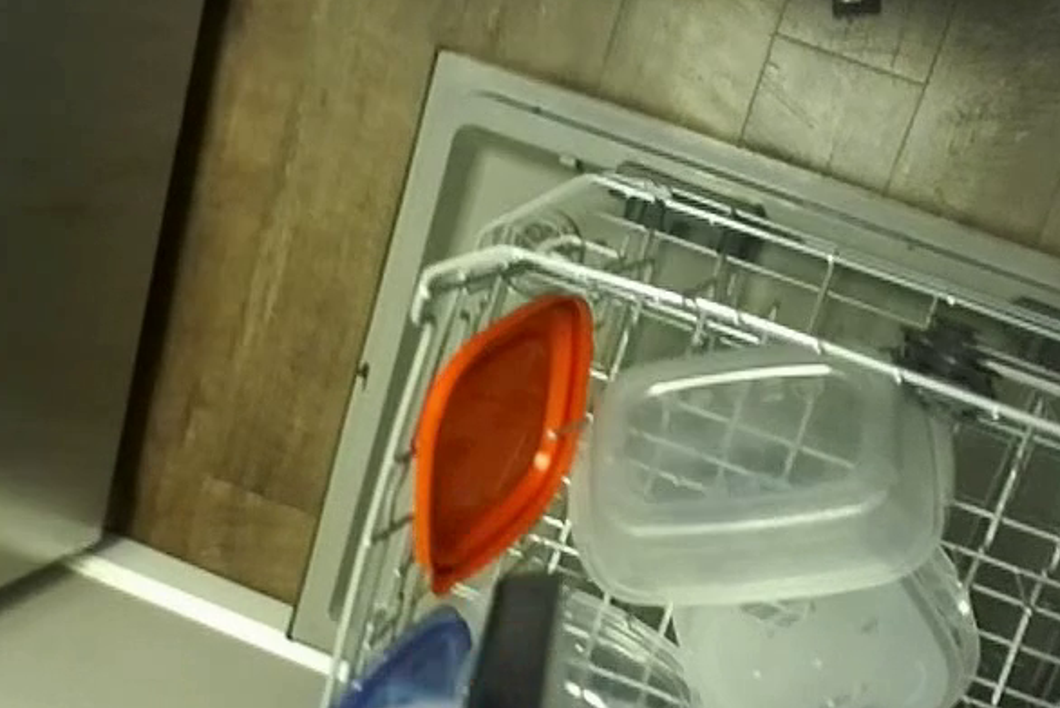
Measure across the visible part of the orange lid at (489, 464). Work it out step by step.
Actual size ≈ 17.1 cm
Edge pixels: (461, 579), (530, 301)
Apparent size = √((530 − 461)² + (579 − 301)²) = 286 px
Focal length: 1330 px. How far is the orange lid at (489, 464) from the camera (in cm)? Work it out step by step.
Depth = focal length × actual size / apparent size = 1330 × 17.1 / 286 = 79.5 cm
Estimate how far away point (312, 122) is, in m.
1.358
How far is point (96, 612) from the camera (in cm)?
139.0
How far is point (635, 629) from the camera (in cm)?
80.5
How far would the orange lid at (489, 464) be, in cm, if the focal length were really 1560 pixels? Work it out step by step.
Depth = focal length × actual size / apparent size = 1560 × 17.1 / 286 = 93.3 cm
